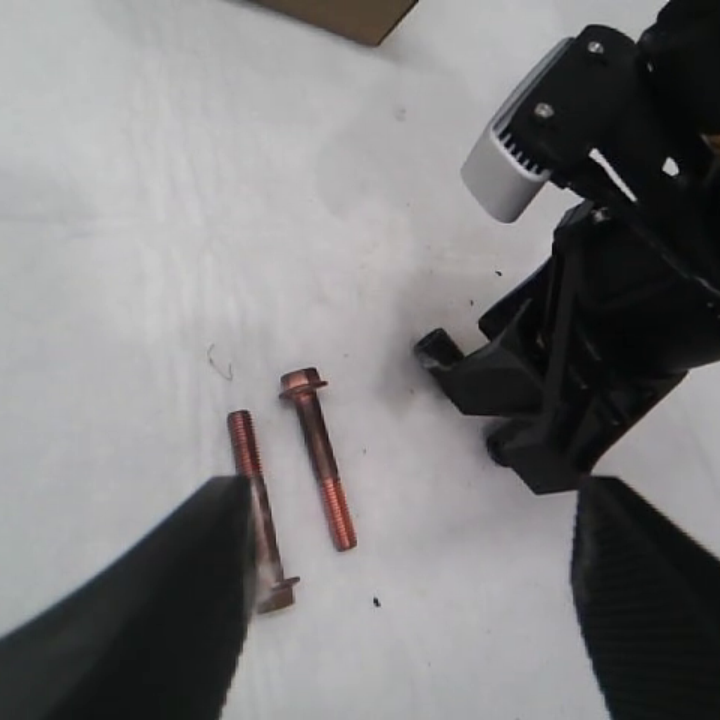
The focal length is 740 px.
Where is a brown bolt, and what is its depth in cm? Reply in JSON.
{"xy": [302, 383], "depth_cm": 30.1}
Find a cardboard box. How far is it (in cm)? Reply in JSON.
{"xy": [362, 23], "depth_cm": 38.1}
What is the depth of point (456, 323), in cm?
37.4
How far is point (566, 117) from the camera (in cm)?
19.4
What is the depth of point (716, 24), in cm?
17.5
